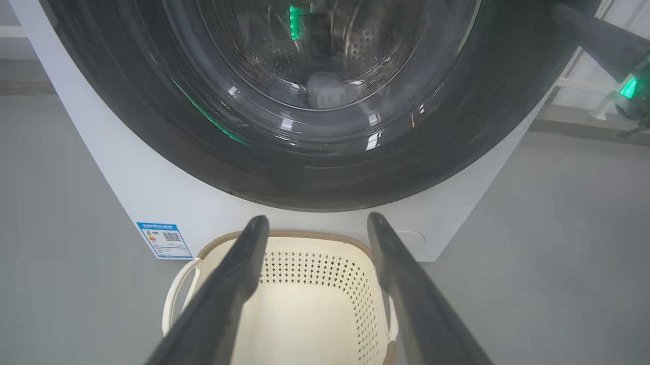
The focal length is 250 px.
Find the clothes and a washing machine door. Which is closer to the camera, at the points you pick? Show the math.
Clothes: at (325, 90), depth ≈ 30.7 cm
Washing machine door: at (152, 127), depth ≈ 26.2 cm
Comparison: 26.2 < 30.7
Closer to the camera: washing machine door
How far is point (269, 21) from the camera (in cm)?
26.5
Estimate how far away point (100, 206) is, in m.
0.575
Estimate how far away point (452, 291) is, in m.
0.490
